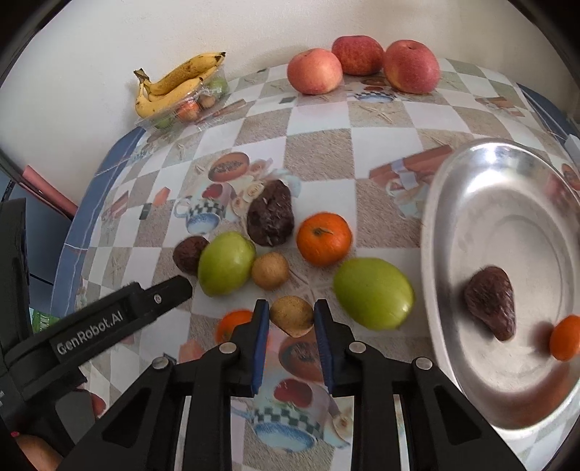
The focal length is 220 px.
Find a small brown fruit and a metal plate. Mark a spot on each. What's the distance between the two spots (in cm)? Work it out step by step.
Small brown fruit: at (291, 314), depth ~ 12.4 cm
Metal plate: at (452, 202), depth ~ 12.5 cm
Offset across the image ~ 13.5 cm
Depth offset = 12.5 - 12.4 = 0.1 cm
Distance = sqrt(offset across the image**2 + depth offset**2) = sqrt(13.5**2 + 0.1**2) = 13.5 cm
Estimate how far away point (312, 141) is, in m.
0.205
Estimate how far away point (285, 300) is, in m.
0.130
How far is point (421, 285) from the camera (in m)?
0.133
